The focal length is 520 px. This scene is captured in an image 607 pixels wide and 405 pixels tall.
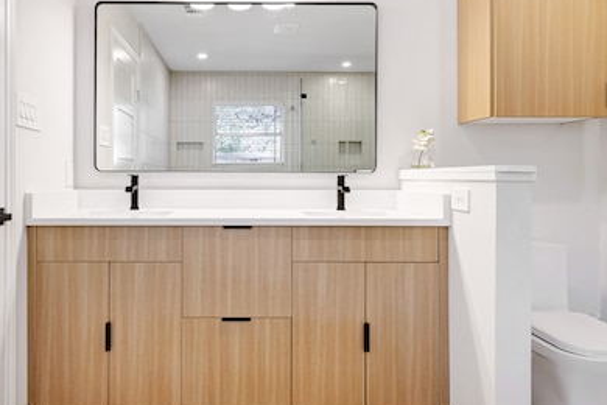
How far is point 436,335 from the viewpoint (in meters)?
2.19

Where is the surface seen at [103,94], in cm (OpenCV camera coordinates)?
(-101, -55, 250)

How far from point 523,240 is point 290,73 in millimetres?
1347

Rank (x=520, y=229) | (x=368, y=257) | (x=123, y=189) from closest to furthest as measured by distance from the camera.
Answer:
1. (x=520, y=229)
2. (x=368, y=257)
3. (x=123, y=189)

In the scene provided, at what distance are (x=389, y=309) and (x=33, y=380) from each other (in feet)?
4.76

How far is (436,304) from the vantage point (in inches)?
86.0

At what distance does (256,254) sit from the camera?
2.10 metres

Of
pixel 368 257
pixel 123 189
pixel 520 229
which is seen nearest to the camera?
pixel 520 229

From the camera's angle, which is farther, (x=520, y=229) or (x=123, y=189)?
(x=123, y=189)

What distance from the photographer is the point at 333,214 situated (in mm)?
2513

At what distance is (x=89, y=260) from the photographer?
2005 millimetres

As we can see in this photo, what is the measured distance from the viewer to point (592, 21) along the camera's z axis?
246 cm

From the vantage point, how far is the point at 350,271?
7.03ft

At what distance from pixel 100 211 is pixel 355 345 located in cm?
135

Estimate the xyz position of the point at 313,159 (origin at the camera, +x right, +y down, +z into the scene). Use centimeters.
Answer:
(4, -22, 264)

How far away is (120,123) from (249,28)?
0.81 meters

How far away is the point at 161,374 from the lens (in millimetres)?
2055

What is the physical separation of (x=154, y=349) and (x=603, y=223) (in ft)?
7.57

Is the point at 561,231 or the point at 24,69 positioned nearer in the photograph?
the point at 24,69

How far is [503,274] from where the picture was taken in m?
1.83

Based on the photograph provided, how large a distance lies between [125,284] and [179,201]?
68 centimetres

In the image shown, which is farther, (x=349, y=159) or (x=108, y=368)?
(x=349, y=159)

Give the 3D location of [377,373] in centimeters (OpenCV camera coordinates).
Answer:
(28, 67, 216)
